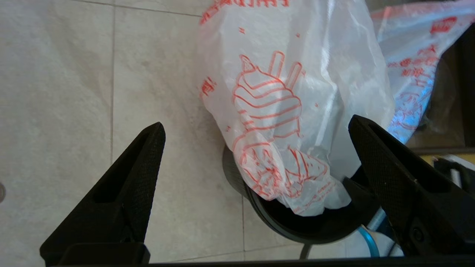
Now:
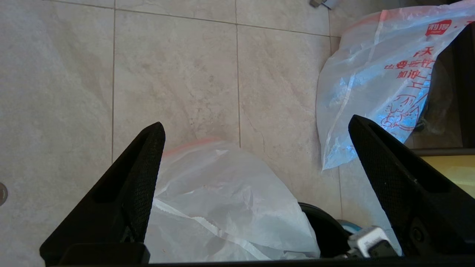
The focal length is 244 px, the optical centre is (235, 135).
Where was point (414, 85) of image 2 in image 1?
[417, 83]
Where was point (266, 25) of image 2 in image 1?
hidden
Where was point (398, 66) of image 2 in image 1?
[402, 64]
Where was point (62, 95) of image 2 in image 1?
[60, 93]
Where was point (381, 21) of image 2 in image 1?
[385, 18]
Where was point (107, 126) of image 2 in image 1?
[106, 124]
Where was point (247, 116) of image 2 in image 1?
hidden
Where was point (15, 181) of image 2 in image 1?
[13, 180]
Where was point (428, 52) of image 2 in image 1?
[432, 49]
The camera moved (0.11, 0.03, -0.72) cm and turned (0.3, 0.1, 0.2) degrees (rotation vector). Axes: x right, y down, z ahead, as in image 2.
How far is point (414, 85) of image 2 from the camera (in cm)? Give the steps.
Match in image 1: (417, 83)
Lens distortion: small
Without the rotation = (417, 83) rotated by (-0.3, -0.1, -0.2) degrees = (416, 84)
Shift in x = 416 − 414 = 2 px, too small to triangulate
Estimated depth ≈ 56.7 cm
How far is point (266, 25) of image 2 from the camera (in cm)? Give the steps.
Match in image 1: hidden, so can't triangulate
Estimated depth ≈ 71.0 cm
